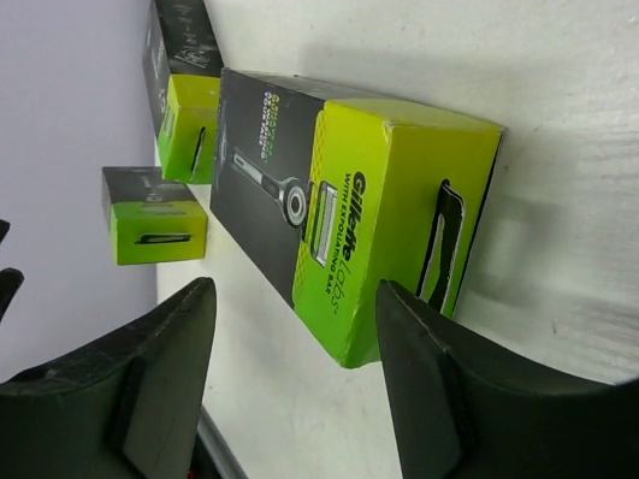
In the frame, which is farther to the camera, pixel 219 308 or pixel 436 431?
pixel 219 308

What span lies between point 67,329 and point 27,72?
1.407 ft

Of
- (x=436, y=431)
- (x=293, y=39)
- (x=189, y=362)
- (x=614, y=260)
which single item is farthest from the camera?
(x=293, y=39)

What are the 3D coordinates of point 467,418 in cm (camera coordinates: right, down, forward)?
(2.1, 2.5, 6.8)

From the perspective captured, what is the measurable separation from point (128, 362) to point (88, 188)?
798 mm

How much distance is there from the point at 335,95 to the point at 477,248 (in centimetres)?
8.5

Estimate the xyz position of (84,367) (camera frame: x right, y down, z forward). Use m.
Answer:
(-0.039, 0.021, 0.077)

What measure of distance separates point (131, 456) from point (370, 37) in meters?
0.227

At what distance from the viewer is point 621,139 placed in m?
0.142

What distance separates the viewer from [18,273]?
0.297 metres

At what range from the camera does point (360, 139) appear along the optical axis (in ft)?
0.547

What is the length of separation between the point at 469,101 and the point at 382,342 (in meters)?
0.109

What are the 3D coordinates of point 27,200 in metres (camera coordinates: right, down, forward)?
(-0.475, -0.063, 0.739)

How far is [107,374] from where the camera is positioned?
0.238ft

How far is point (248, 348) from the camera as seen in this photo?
428mm

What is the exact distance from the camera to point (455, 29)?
0.641 feet

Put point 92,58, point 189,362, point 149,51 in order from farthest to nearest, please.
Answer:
1. point 92,58
2. point 149,51
3. point 189,362

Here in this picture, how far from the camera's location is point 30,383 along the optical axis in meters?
0.066

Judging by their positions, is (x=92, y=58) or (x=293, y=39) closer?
(x=293, y=39)

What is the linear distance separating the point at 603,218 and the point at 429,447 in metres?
0.100

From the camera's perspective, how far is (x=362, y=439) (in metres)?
0.272

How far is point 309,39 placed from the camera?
303 millimetres

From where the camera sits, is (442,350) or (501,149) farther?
(501,149)
